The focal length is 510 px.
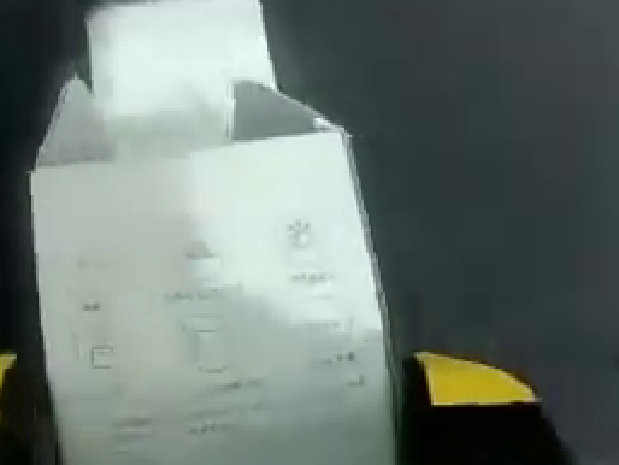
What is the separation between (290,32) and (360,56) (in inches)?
1.11

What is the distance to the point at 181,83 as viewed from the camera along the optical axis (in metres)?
0.158

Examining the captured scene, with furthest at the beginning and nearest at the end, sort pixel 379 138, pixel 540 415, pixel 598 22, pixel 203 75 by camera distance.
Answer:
pixel 598 22, pixel 379 138, pixel 203 75, pixel 540 415

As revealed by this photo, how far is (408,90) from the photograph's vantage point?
0.609 feet

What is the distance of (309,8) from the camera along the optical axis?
18.5 cm

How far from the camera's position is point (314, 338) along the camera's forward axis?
97 mm

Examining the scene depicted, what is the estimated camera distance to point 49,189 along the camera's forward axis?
0.305ft

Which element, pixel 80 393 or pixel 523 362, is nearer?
pixel 80 393

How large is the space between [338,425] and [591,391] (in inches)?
5.66

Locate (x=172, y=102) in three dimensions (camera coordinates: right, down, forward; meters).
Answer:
(-0.044, -0.041, 0.155)

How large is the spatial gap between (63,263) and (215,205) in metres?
0.032

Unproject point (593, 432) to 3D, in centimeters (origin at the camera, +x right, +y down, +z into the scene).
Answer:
(12.2, 8.7, 17.9)

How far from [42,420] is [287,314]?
0.053m

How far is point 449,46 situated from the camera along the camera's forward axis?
0.192 metres

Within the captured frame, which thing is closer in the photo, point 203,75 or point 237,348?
point 237,348

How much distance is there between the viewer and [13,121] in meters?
0.159

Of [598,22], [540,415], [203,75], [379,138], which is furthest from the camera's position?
[598,22]

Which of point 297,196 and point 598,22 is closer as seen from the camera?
point 297,196

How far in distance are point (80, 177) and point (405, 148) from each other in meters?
0.121

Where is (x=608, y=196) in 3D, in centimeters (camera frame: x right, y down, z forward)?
(13.2, -0.9, 19.5)

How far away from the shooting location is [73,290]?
0.296ft

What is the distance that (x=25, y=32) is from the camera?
0.537 feet

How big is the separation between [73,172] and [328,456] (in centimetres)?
7.7
